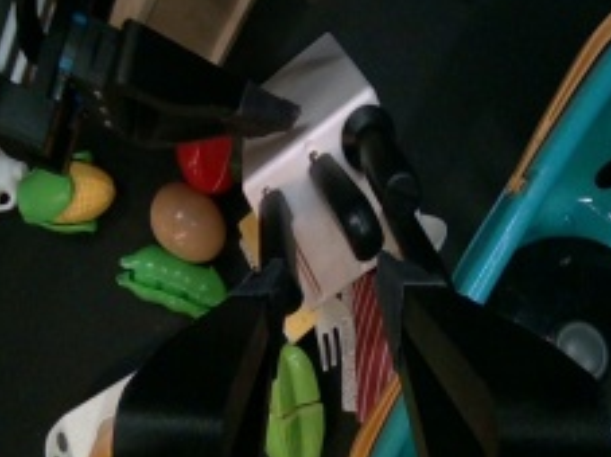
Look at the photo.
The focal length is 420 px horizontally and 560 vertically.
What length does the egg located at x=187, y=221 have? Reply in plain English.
The length of the egg located at x=187, y=221 is about 2.0 in.
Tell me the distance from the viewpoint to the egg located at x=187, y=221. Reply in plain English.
The camera sees the egg located at x=187, y=221 at a depth of 11.6 in.
